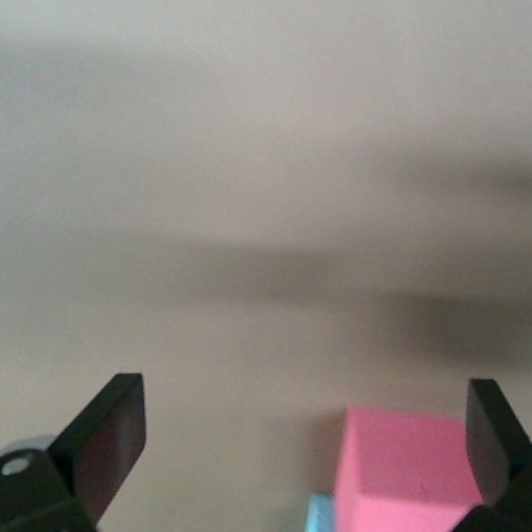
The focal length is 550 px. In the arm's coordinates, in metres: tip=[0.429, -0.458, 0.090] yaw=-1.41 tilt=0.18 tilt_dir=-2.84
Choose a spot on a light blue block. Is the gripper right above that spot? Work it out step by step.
Light blue block: at (326, 502)
Where the gripper would land: (313, 276)
Gap right in the picture: about 0.002 m
Gap up in the picture: about -0.129 m
Picture right, in the arm's axes = (cos(yaw), sin(yaw)) = (cos(-1.41), sin(-1.41)) = (0.160, -0.987)
Picture up, in the arm's axes = (-sin(yaw), cos(yaw)) = (0.987, 0.160)
Move = gap right * picture right + gap up * picture up = 0.002 * (0.160, -0.987) + (-0.129) * (0.987, 0.160) = (-0.127, -0.023) m
Goal = tip + move = (0.429, -0.458) + (-0.127, -0.023) = (0.302, -0.481) m
Length of the move = sqrt((-0.127)^2 + (-0.023)^2) = 0.129 m
Lined up (within 0.02 m)? 0.129 >= 0.02, so no
